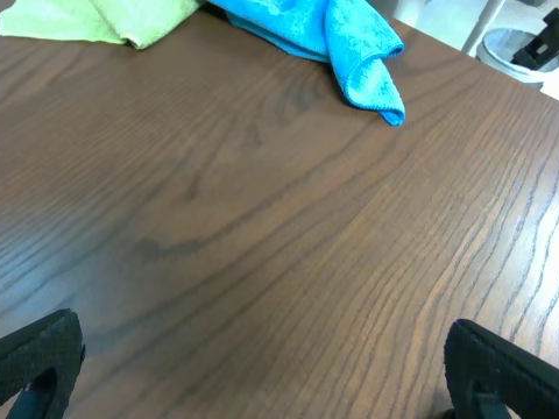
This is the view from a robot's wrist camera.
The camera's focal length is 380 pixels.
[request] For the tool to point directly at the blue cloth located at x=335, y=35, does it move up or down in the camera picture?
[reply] Should be up.
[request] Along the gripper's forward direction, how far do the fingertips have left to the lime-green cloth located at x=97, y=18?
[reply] 14.0 inches ahead.
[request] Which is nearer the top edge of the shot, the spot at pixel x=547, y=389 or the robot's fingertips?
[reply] The robot's fingertips are closer to the top edge than the spot at pixel x=547, y=389.
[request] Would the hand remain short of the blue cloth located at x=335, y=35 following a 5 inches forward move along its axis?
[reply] yes
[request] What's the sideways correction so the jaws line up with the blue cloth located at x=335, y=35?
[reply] 2.6 inches to the right, more or less.
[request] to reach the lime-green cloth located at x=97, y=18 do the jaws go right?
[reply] no
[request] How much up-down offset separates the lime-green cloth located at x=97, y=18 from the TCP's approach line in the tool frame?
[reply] Roughly 3.5 inches up.
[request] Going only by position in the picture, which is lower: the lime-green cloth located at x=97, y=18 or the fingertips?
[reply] The fingertips are lower in the picture.
